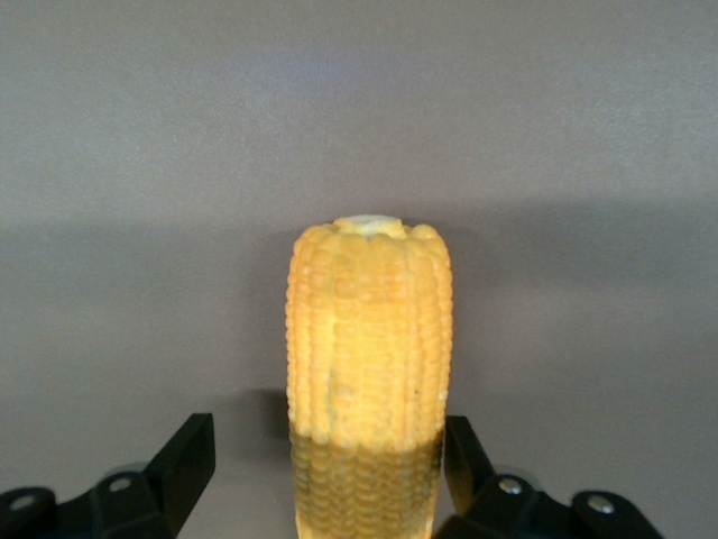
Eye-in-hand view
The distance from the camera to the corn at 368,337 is 0.115 meters.
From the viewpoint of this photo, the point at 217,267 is 0.160 meters away.
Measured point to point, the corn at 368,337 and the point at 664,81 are 0.128 meters apart.
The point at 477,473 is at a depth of 0.116 meters.
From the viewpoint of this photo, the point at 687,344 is 0.157 meters away.
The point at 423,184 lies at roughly 0.151 meters from the camera.
